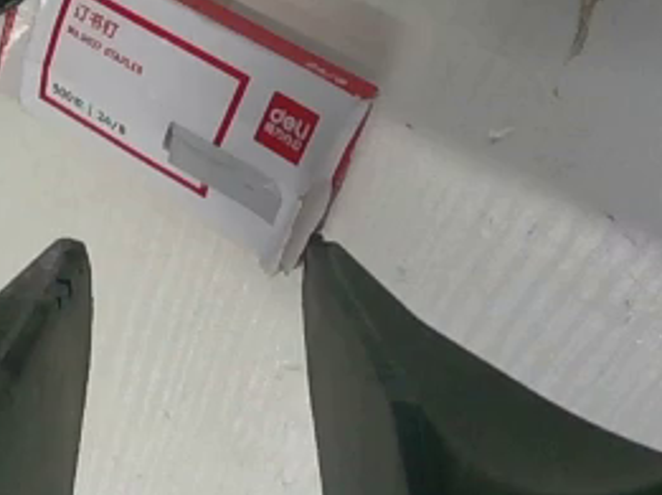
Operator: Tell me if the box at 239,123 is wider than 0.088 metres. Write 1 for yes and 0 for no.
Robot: 0
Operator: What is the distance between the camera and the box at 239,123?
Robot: 0.179 metres
